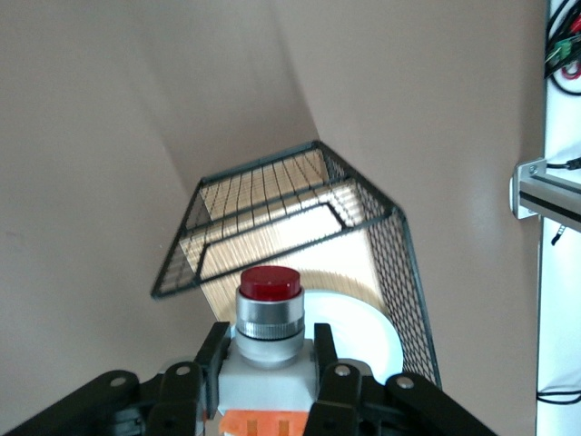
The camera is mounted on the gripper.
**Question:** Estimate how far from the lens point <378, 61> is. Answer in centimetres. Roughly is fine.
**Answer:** 41 cm.

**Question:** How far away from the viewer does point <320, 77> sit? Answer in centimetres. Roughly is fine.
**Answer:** 40 cm.

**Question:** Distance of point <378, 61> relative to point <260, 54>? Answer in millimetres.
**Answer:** 136 mm.

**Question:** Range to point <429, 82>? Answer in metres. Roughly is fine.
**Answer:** 0.42 m.

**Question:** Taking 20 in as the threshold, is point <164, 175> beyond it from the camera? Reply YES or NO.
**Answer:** NO.

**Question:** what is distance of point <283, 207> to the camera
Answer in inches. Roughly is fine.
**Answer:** 11 in.

